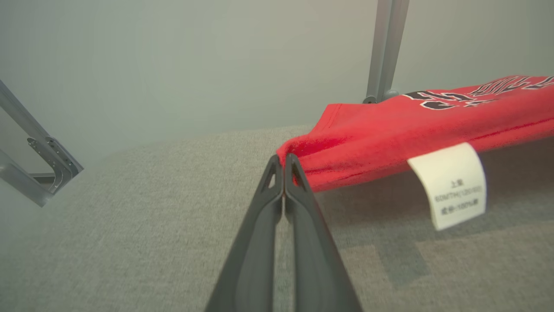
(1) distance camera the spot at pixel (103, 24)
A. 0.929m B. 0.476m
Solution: B
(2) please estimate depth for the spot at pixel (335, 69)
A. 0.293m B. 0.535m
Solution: B
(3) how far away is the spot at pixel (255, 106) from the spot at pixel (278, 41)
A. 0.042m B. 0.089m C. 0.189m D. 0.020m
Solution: C
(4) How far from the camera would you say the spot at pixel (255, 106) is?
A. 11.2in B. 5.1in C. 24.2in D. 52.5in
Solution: C
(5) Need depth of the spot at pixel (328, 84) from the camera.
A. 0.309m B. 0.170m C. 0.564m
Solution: C
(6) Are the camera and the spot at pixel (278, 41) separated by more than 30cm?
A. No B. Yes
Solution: B
